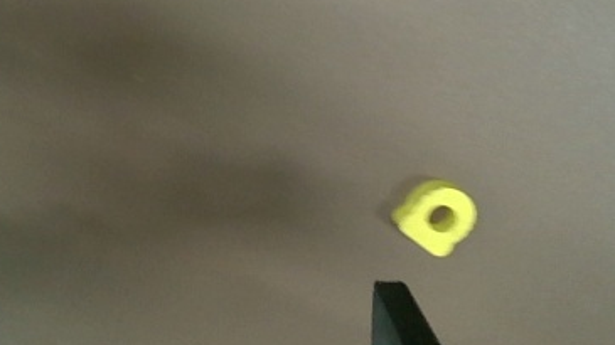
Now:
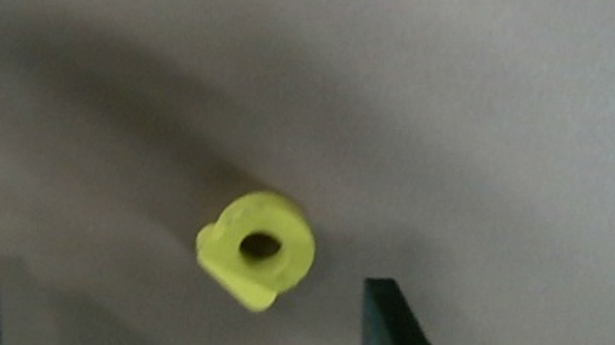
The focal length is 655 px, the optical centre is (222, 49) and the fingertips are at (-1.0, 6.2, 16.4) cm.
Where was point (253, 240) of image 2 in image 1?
[433, 213]
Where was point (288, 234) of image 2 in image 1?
[458, 206]
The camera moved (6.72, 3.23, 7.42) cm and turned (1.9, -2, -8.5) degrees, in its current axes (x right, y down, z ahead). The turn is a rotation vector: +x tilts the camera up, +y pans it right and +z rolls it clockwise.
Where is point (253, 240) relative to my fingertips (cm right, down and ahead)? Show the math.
Same point in image 1: (433, 213)
Lens distortion: small
With the camera's turn undone = (433, 213) rotated by (-1.9, 2, 8.5) degrees = (432, 270)
Parallax in x = 432 − 253 = 179 px
Pixels from centre = 432 − 222 = 210 px
Depth = (focal length × move right − pixels from centre × move ahead) ÷ parallax = (655 × 6.72 − 210 × 7.42) ÷ 179 = (4401.6 − 1558.2) ÷ 179 = 2843.4 ÷ 179 = 15.9 cm
Right of the camera = (x − centre x) × depth ÷ focal length = (253 − 222) × 15.9 ÷ 655 = 0.8 cm
Down from the camera = (y − centre y) × depth ÷ focal length = (240 − 49) × 15.9 ÷ 655 = 4.6 cm
Offset = (right, down, depth) − fingertips = (0.8, 4.6, 15.9) − (-1.0, 6.2, 16.4) = (1.8, -1.6, -0.5) cm
Between the fingers? maybe
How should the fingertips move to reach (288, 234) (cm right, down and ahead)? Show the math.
Same point in image 1: (458, 206)
Lens distortion: small
With the camera's turn undone = (458, 206) rotated by (-1.9, 2, 8.5) degrees = (458, 267)
Parallax in x = 458 − 288 = 170 px
Pixels from centre = 458 − 222 = 236 px
Depth = (focal length × move right − pixels from centre × move ahead) ÷ parallax = (655 × 6.72 − 236 × 7.42) ÷ 170 = (4401.6 − 1751.12) ÷ 170 = 2650.48 ÷ 170 = 15.6 cm
Right of the camera = (x − centre x) × depth ÷ focal length = (288 − 222) × 15.6 ÷ 655 = 1.6 cm
Down from the camera = (y − centre y) × depth ÷ focal length = (234 − 49) × 15.6 ÷ 655 = 4.4 cm
Offset = (right, down, depth) − fingertips = (1.6, 4.4, 15.6) − (-1.0, 6.2, 16.4) = (2.6, -1.8, -0.8) cm
Between the fingers? no
